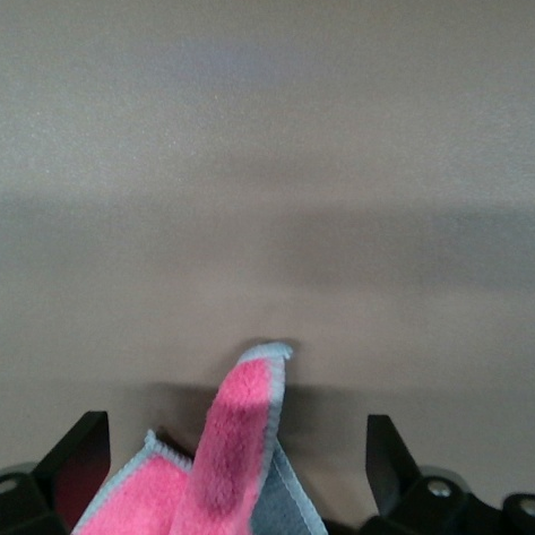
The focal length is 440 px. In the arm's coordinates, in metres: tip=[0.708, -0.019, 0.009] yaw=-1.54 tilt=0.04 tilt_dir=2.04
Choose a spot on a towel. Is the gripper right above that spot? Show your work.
Towel: pixel (232, 446)
Spot straight below the gripper: (242, 424)
Offset right in the image ≈ -0.002 m
Offset up in the image ≈ -0.002 m
Image right, in the arm's axes = (cos(yaw), sin(yaw)) = (cos(-1.54), sin(-1.54)) = (0.031, -1.000)
Image up, in the arm's axes = (-sin(yaw), cos(yaw)) = (1.000, 0.031)
Move = offset right × image right + offset up × image up = -0.002 × (0.031, -1.000) + (-0.002) × (1.000, 0.031) = (-0.002, 0.002) m
New position = tip + move = (0.708, -0.019) + (-0.002, 0.002) = (0.706, -0.017) m
Length of the move = √((-0.002)² + 0.002²) = 0.003 m
Lined up (within 0.02 m)? 0.003 < 0.02, so yes
